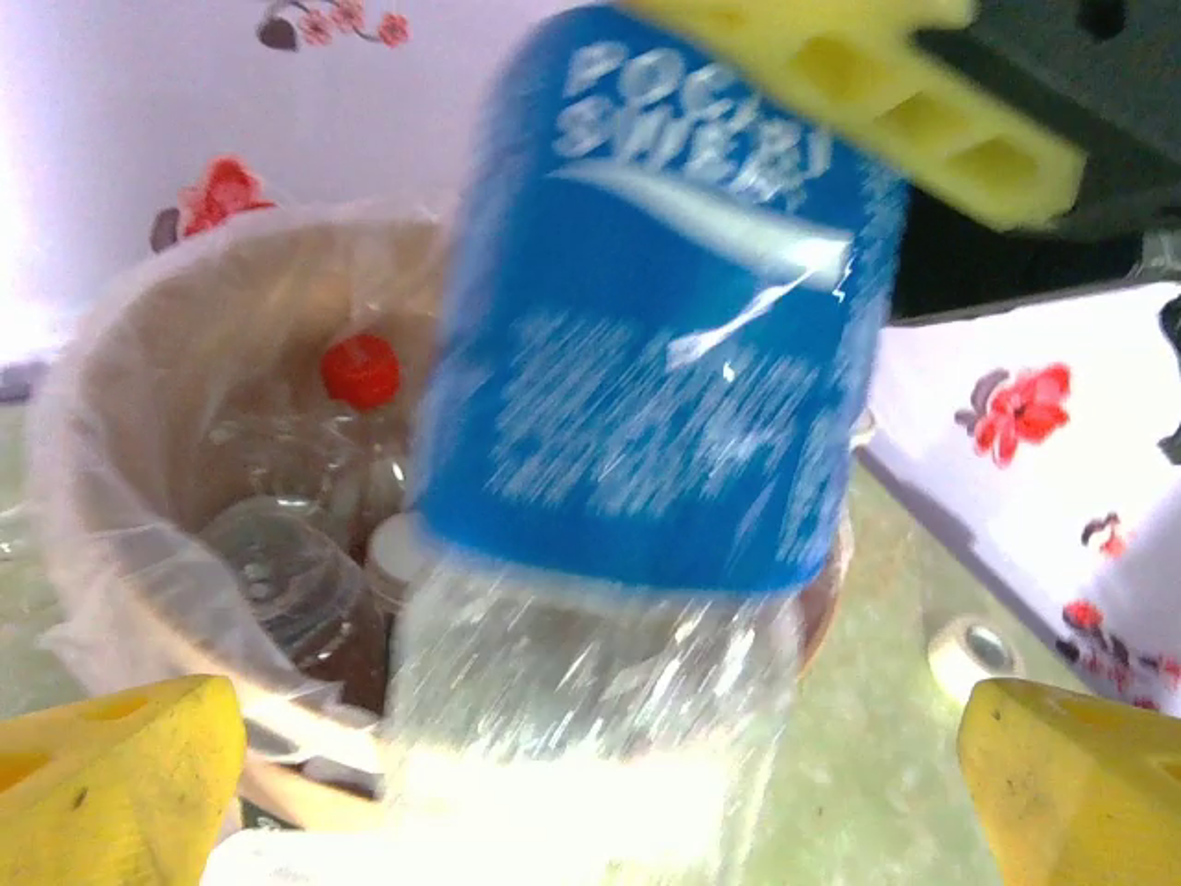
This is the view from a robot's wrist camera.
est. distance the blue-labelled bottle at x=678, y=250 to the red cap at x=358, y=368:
23.0 centimeters
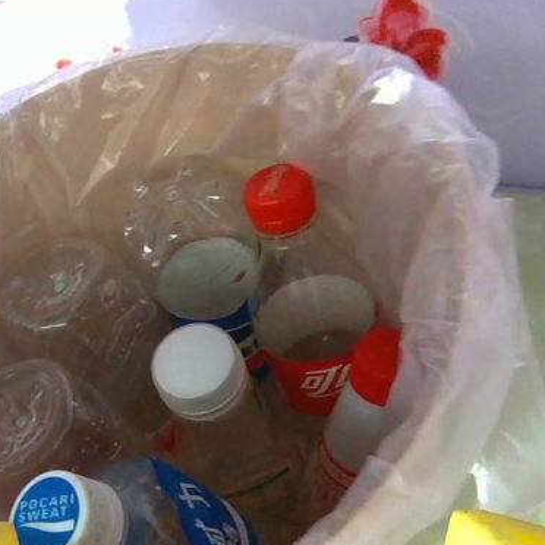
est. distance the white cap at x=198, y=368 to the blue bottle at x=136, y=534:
7.7 centimeters
